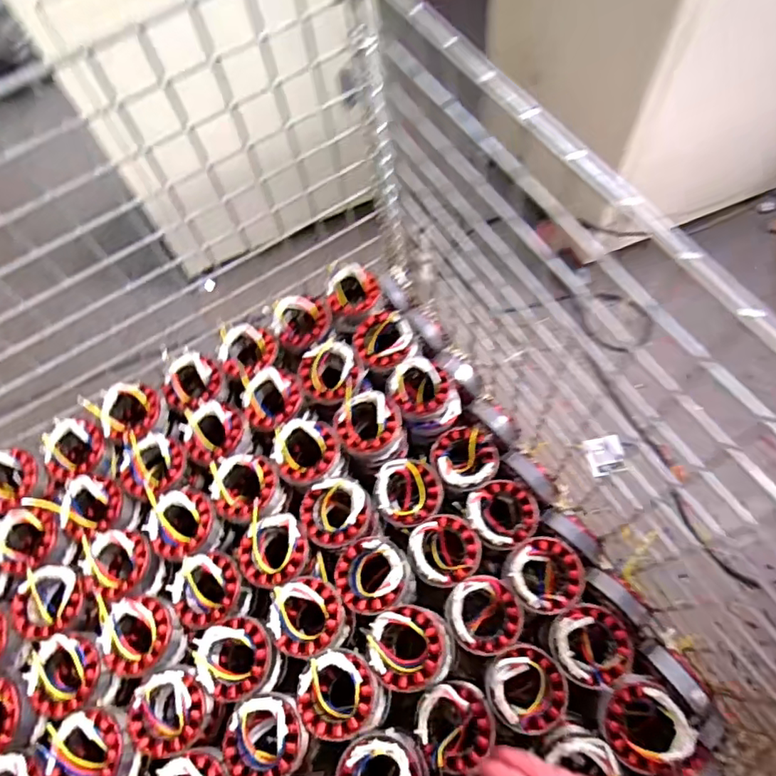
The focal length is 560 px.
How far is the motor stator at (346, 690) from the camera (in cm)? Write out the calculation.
Endpoints: (341, 649), (341, 742)
True size: about 10.4 cm
Size in the image = 742 - 649 = 93 px
Distance = focal length * true size / size in the image = 560 * 10.4 / 93 = 62.6 cm
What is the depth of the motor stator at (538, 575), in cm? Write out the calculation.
Endpoints: (524, 542), (571, 607)
True size: about 9.8 cm
Size in the image = sqrt((571 - 524)^2 + (607 - 542)^2) = 80 px
Distance = focal length * true size / size in the image = 560 * 9.8 / 80 = 68.6 cm
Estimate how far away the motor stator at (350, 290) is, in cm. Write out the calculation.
Endpoints: (353, 263), (353, 325)
True size: about 9.6 cm
Size in the image = 325 - 263 = 62 px
Distance = focal length * true size / size in the image = 560 * 9.6 / 62 = 86.7 cm
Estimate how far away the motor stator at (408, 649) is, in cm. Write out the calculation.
Endpoints: (366, 649), (453, 649)
True size: about 9.9 cm
Size in the image = 453 - 366 = 87 px
Distance = focal length * true size / size in the image = 560 * 9.9 / 87 = 63.7 cm
